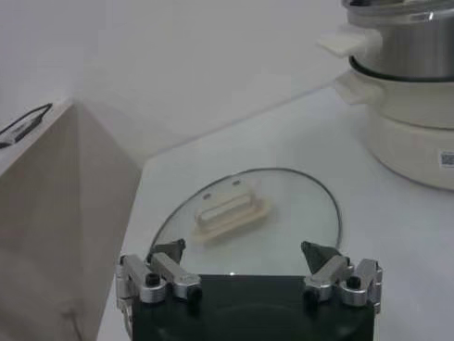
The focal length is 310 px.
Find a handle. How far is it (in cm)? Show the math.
Location: (352, 41)
Edges: (320, 46), (379, 32)
Span in the image = sqrt((379 - 320)^2 + (46 - 32)^2) = 61 px
Real span ≈ 6.6 cm
Distance = focal length * real span / span in the image = 310 * 6.6 / 61 = 33.5 cm
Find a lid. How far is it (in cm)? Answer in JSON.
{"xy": [267, 208], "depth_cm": 40.2}
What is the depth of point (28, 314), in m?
1.01
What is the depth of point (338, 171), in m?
0.46
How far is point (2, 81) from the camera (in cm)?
63.4
